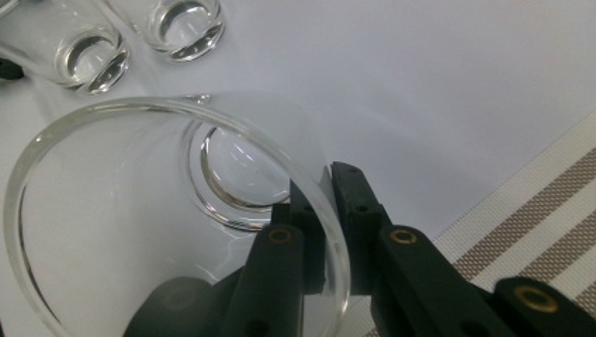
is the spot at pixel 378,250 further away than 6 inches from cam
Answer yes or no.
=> no
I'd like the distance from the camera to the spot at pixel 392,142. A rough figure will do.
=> 8 inches
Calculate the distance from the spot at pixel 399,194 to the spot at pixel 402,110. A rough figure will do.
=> 2 inches
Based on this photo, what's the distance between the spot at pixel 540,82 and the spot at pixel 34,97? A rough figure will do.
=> 15 inches
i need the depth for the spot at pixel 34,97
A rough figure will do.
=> 10 inches
